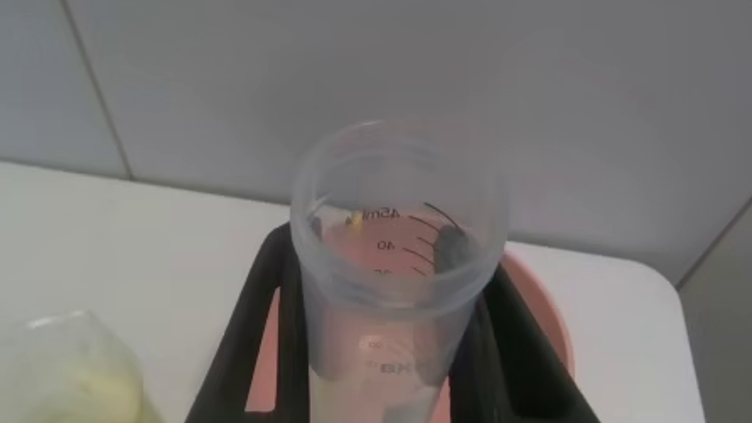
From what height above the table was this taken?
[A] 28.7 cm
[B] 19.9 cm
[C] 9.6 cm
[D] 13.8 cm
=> [A]
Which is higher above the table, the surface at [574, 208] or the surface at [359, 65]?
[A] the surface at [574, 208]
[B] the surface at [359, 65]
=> [B]
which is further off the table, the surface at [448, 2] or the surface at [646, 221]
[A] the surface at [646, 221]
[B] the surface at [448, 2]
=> [B]
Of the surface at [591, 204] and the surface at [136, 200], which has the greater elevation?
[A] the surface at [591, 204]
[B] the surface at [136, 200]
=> [A]
